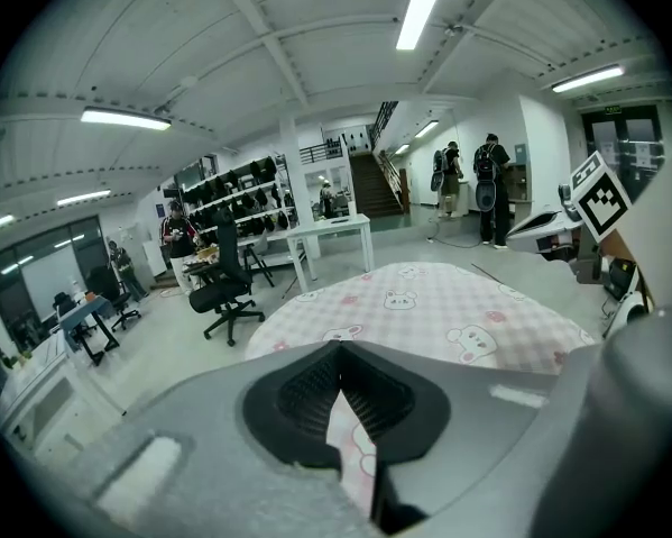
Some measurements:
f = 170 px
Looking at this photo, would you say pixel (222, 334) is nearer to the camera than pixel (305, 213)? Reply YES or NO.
YES
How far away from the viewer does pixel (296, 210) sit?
Pixel (296, 210) lies at roughly 2.81 m from the camera.
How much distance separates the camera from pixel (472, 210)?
The z-distance from the camera to pixel (472, 210) is 3.16 m.
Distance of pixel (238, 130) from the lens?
In this image, the depth of pixel (238, 130) is roughly 2.31 m.
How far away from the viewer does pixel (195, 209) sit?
In this image, the depth of pixel (195, 209) is roughly 2.44 m.
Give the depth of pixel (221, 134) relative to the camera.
The camera is separated from pixel (221, 134) by 2.31 m.
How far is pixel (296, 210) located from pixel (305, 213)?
A string stretched from pixel (296, 210) to pixel (305, 213) would measure 0.17 m.
